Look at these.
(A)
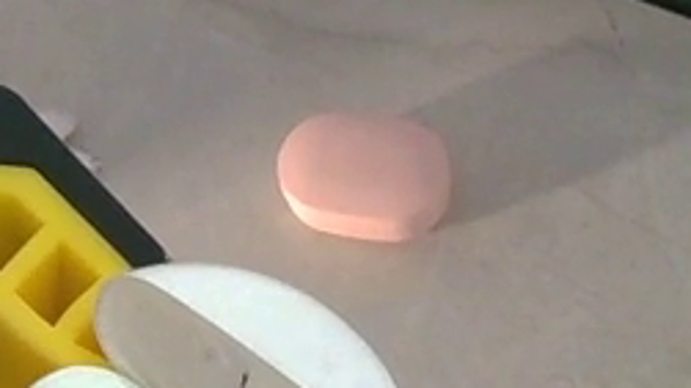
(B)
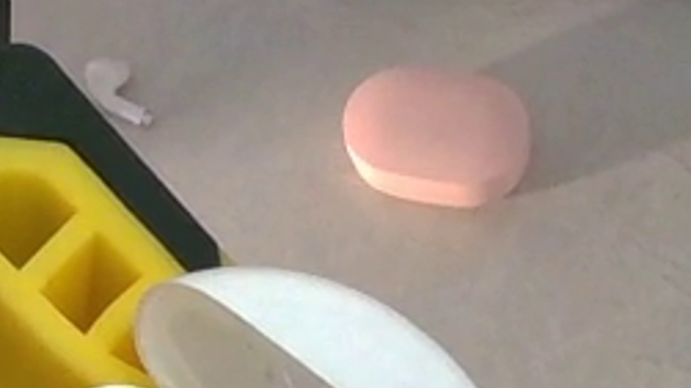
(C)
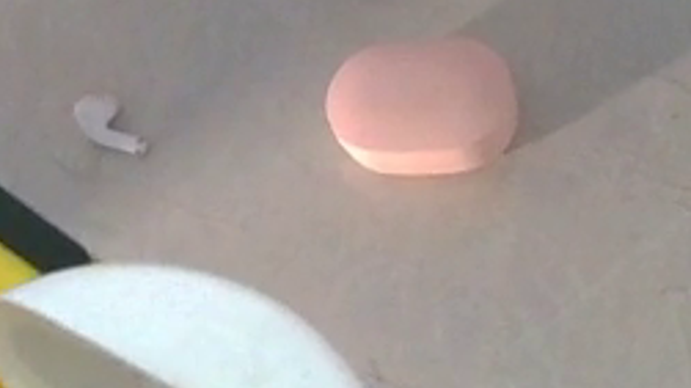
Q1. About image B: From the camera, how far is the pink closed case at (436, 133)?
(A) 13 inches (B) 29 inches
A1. (A)

